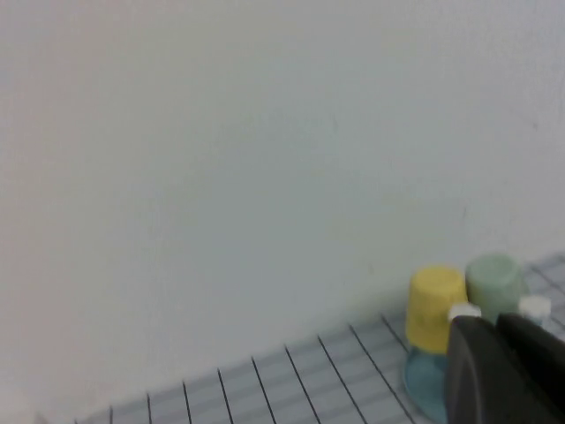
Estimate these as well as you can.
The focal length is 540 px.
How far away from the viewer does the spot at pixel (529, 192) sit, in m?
0.782m
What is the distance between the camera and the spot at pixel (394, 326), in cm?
81.2cm
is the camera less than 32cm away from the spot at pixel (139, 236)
no
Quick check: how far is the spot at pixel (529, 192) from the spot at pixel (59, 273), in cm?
64.4cm
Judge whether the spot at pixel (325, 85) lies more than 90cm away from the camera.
no
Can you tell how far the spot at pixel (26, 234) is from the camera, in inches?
24.0in
